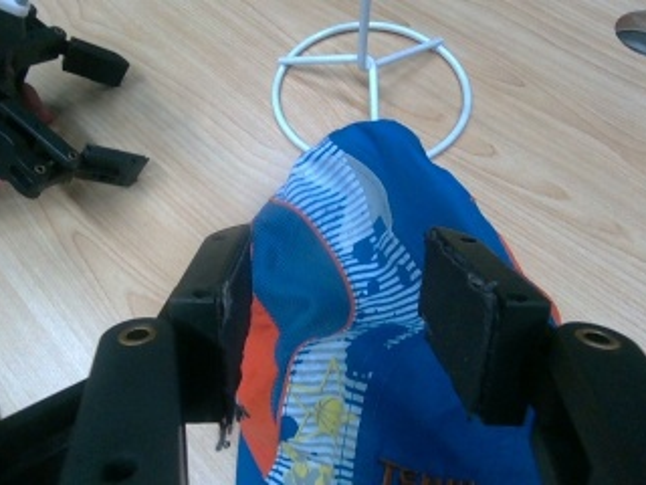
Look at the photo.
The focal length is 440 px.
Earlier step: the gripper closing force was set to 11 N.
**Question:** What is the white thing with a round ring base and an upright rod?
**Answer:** A wire stand

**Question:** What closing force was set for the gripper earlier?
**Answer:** 11 N

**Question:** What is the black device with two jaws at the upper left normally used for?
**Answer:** Grasping and holding objects

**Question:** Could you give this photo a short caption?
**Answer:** A blue and orange patterned piece of fabric is seen over a pale wood-grain surface.

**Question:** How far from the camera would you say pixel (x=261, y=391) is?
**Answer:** 198mm

